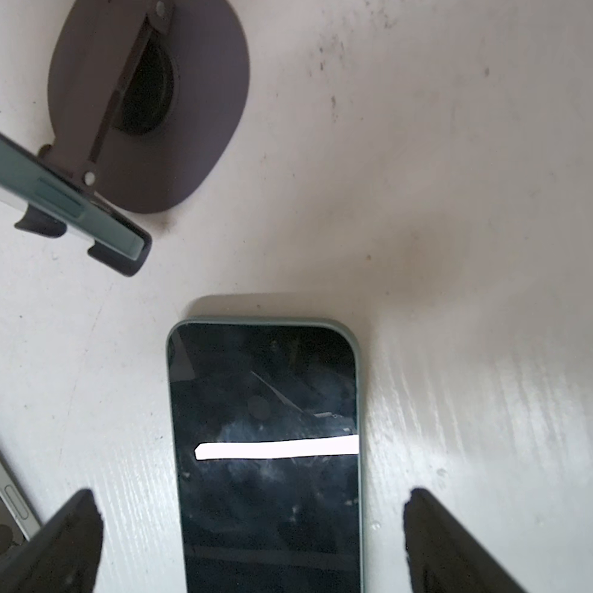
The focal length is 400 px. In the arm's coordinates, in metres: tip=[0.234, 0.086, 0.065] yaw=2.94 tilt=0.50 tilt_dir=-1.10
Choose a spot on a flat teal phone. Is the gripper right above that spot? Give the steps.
Flat teal phone: at (264, 406)
Where the gripper would land: (292, 423)
Offset right in the image ≈ -0.010 m
Offset up in the image ≈ 0.005 m
Image right, in the arm's axes = (cos(yaw), sin(yaw)) = (cos(2.94), sin(2.94)) = (-0.980, 0.200)
Image up, in the arm's axes = (-sin(yaw), cos(yaw)) = (-0.200, -0.980)
Move = offset right · image right + offset up · image up = -0.010 · (-0.980, 0.200) + 0.005 · (-0.200, -0.980) = (0.009, -0.007) m
Goal = tip + move = (0.234, 0.086) + (0.009, -0.007) = (0.243, 0.079) m
Distance to move = √(0.009² + (-0.007)²) = 0.011 m
Lined up (within 0.02 m)? 0.011 < 0.02, so yes
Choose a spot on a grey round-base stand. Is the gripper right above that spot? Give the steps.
Grey round-base stand: at (160, 116)
Where the gripper would land: (292, 423)
Offset right in the image ≈ -0.050 m
Offset up in the image ≈ 0.101 m
Image right, in the arm's axes = (cos(yaw), sin(yaw)) = (cos(2.94), sin(2.94)) = (-0.980, 0.200)
Image up, in the arm's axes = (-sin(yaw), cos(yaw)) = (-0.200, -0.980)
Move = offset right · image right + offset up · image up = -0.050 · (-0.980, 0.200) + 0.101 · (-0.200, -0.980) = (0.029, -0.109) m
Goal = tip + move = (0.234, 0.086) + (0.029, -0.109) = (0.263, -0.023) m
Distance to move = √(0.029² + (-0.109)²) = 0.113 m
Lined up (within 0.02 m)? 0.113 ≥ 0.02, so no
